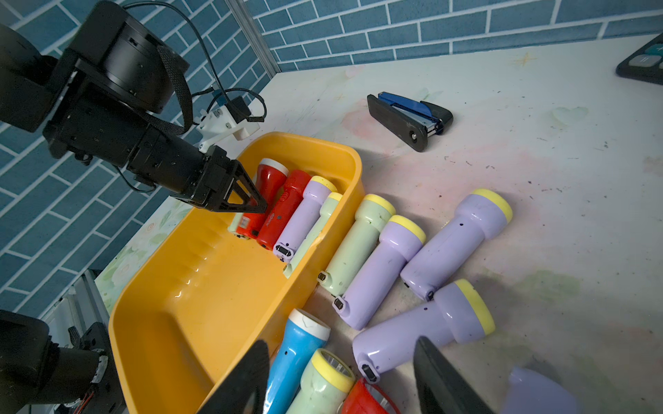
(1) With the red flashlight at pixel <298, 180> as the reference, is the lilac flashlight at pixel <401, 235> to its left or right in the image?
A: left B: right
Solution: B
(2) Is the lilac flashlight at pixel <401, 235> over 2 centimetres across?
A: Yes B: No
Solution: A
